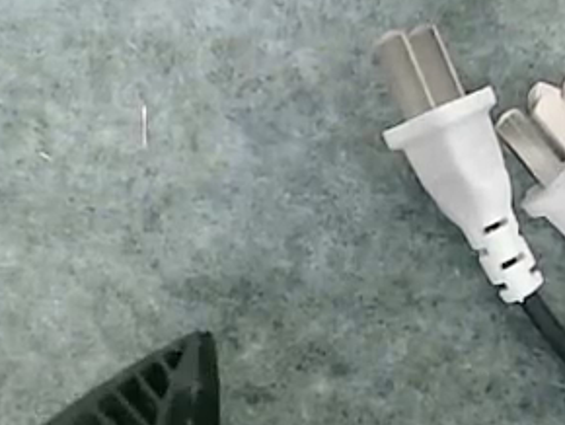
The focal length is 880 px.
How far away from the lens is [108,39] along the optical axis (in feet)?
0.564

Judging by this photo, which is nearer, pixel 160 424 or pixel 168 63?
pixel 160 424

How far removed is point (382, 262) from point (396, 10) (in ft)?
0.174

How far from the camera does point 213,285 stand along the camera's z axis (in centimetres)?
16.2

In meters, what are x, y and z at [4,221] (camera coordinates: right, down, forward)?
(-0.050, 0.002, 0.160)

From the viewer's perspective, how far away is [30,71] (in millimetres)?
168

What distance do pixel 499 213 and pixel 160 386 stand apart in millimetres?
74

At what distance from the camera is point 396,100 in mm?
176

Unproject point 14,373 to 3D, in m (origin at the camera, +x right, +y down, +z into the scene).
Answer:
(-0.047, 0.028, 0.153)

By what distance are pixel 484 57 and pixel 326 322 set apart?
64 millimetres

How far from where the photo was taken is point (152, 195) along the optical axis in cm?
16.5

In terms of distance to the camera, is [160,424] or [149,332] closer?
[160,424]

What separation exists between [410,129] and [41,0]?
76 mm

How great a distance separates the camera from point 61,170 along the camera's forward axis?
0.164 metres

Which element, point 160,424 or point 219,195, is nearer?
point 160,424

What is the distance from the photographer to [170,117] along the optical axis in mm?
169

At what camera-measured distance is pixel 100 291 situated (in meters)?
0.159
